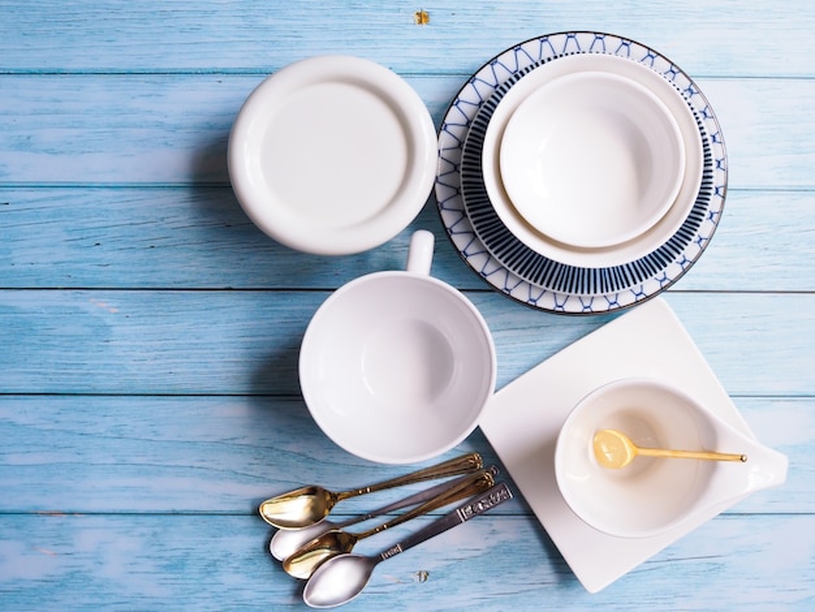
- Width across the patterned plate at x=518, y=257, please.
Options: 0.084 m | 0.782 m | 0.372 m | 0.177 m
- 0.177 m
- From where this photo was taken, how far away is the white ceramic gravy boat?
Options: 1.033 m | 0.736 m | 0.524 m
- 0.736 m
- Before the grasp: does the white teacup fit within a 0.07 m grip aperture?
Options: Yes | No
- No
